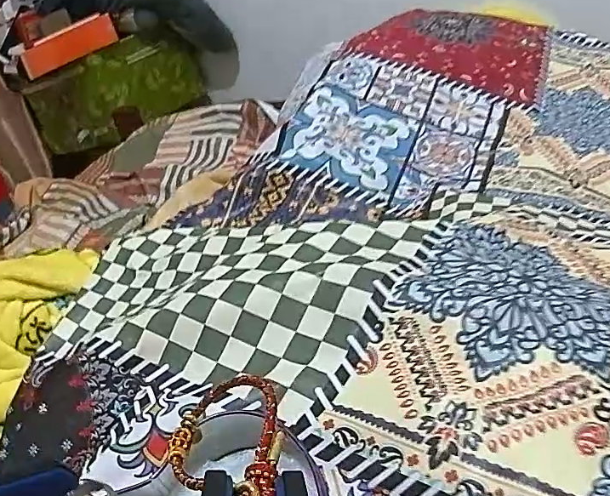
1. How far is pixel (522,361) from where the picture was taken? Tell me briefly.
Estimated at 0.206 meters.
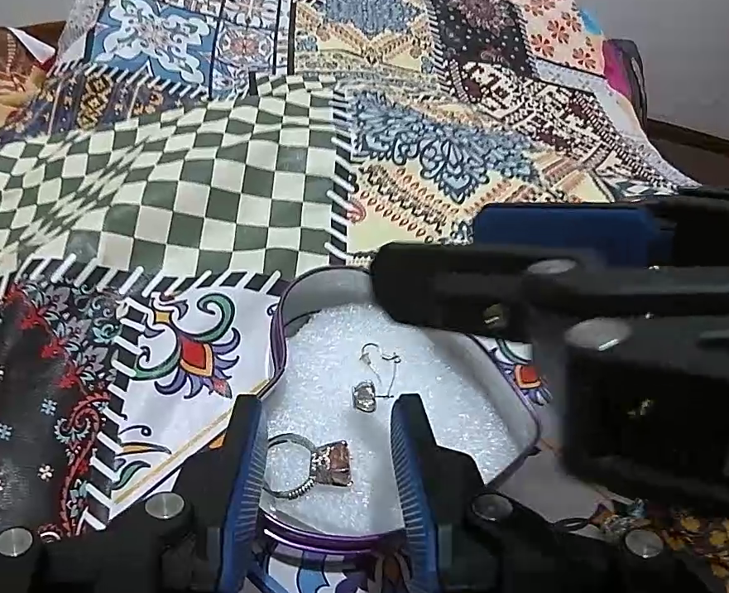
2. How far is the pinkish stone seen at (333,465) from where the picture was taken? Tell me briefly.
Estimated at 0.151 meters.
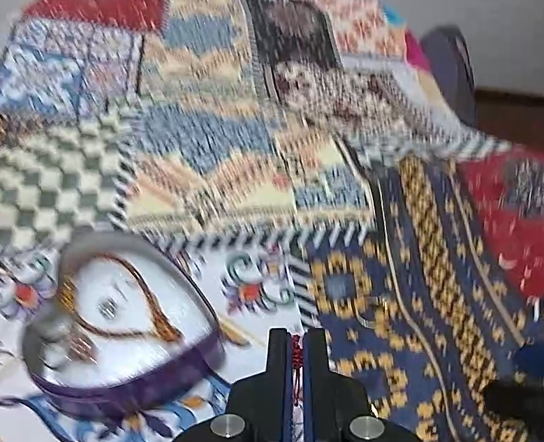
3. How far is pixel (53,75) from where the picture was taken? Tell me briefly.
Estimated at 0.512 meters.
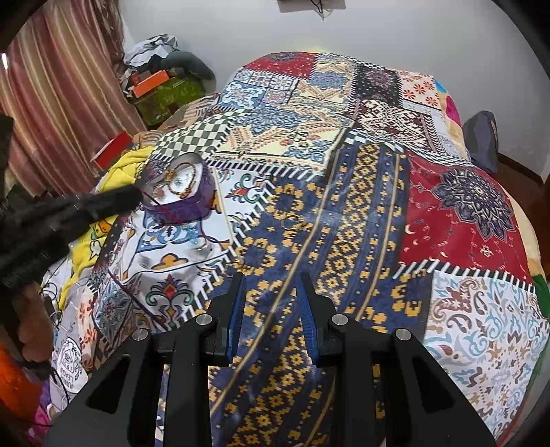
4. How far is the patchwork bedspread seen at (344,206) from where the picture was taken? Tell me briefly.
Estimated at 0.207 meters.
